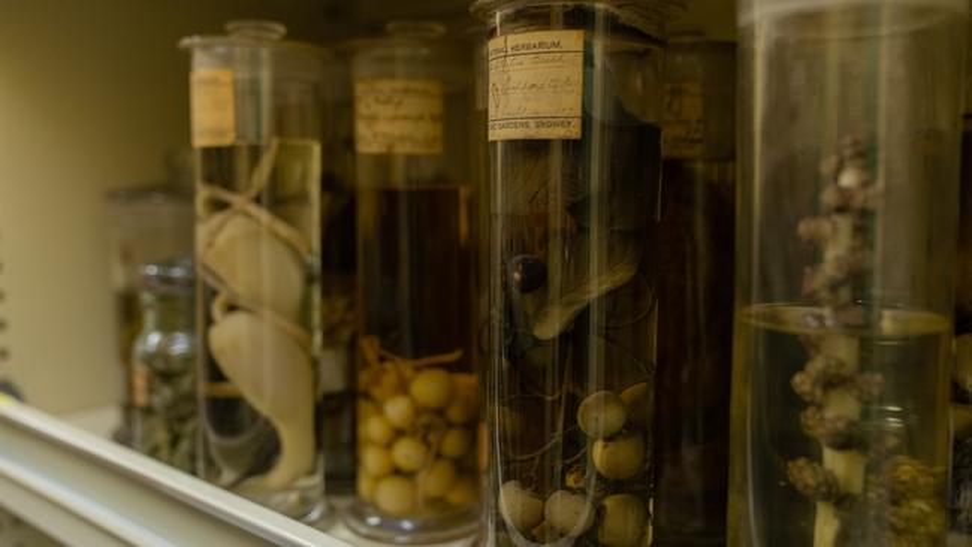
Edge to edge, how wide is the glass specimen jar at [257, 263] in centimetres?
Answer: Around 7.7 centimeters, I'd say.
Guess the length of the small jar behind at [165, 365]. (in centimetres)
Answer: It measures roughly 14.7 centimeters.
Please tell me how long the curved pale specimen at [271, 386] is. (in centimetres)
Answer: Roughly 11.5 centimeters at its longest.
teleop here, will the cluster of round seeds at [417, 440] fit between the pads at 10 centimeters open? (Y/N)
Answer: Y.
